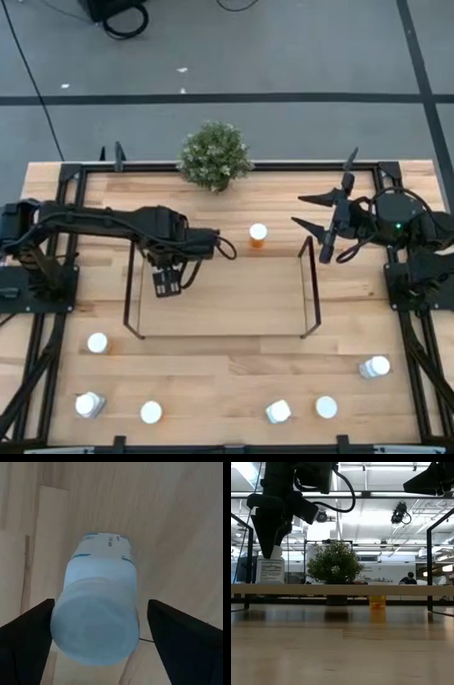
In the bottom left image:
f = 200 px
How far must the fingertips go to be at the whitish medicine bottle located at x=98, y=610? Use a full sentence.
Measured from the fingertips, the whitish medicine bottle located at x=98, y=610 is 23 millimetres away.

